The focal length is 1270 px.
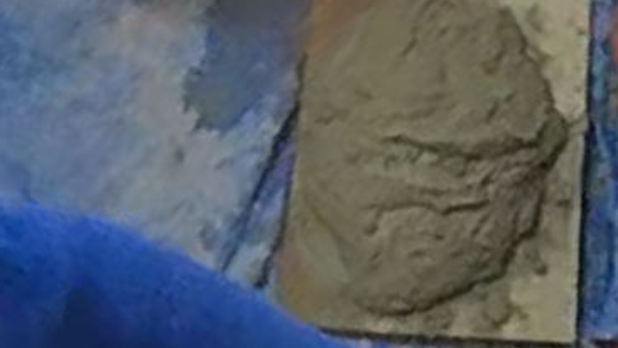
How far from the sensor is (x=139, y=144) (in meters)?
1.564

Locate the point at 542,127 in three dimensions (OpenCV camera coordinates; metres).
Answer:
(0.269, -0.053, 1.457)

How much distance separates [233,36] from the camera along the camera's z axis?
158.1 centimetres

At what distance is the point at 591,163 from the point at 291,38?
1.286 ft

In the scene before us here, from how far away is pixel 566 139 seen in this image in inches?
57.40

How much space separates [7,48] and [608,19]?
76.1cm

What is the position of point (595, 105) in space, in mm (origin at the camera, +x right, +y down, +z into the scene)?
(341, -81, 1506)

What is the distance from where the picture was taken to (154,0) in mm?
1608

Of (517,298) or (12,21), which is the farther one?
(12,21)

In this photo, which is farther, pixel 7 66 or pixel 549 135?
pixel 7 66

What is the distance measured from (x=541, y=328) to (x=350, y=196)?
26.2 cm

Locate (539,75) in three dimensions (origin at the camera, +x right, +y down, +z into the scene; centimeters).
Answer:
(26.8, -11.5, 146.8)

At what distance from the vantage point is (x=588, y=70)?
59.86 inches

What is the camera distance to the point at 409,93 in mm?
1482

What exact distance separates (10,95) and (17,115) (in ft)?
0.109

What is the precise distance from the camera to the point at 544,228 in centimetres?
145.0

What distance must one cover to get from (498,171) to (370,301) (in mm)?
209

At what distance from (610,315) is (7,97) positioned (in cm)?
77.4

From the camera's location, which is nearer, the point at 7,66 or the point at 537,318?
the point at 537,318

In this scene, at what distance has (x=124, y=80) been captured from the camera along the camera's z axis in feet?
5.197

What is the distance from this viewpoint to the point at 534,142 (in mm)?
1457
